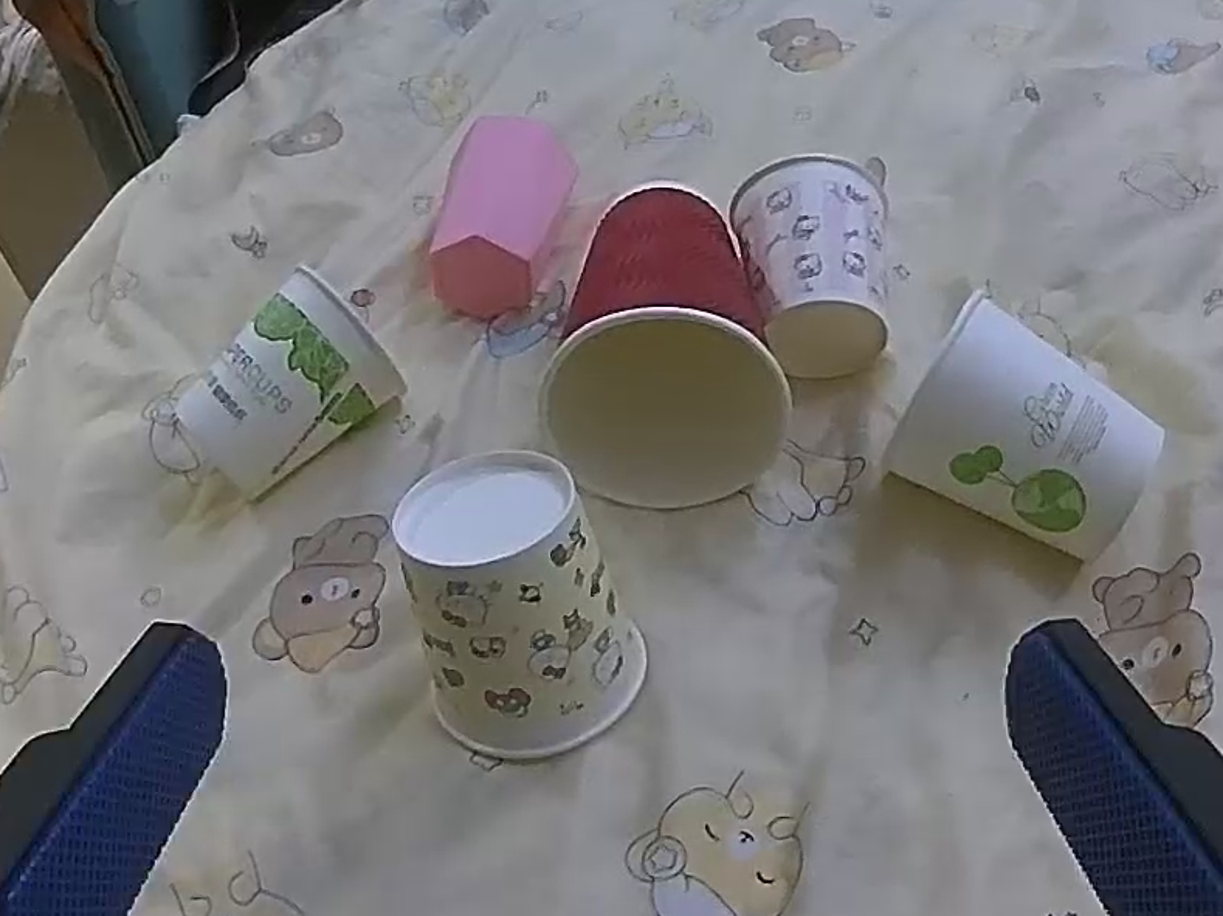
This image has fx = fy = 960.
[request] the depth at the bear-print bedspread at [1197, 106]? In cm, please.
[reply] I'd estimate 45.8 cm.
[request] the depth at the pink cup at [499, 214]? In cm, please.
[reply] I'd estimate 43.3 cm.
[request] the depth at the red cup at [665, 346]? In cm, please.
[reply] I'd estimate 31.0 cm.
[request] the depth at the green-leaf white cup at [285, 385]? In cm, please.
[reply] I'd estimate 36.0 cm.
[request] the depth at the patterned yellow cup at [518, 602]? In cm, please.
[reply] I'd estimate 24.5 cm.
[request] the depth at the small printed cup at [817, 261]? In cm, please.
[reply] I'd estimate 35.8 cm.
